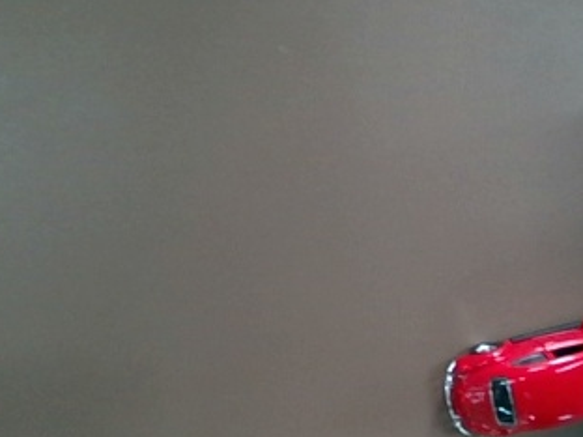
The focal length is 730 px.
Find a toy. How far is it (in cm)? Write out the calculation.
Position in the image: (554, 374)
Opposite edges: (541, 333), (564, 423)
Size in pixels = sqrt((564 - 541)**2 + (423 - 333)**2) = 93 px
Real size ~ 4.0 cm
Distance from the camera = focal length * real size / size in pixels = 730 * 4.0 / 93 = 31.4 cm
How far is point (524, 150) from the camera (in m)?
0.332
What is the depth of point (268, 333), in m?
0.337
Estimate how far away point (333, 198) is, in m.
0.329
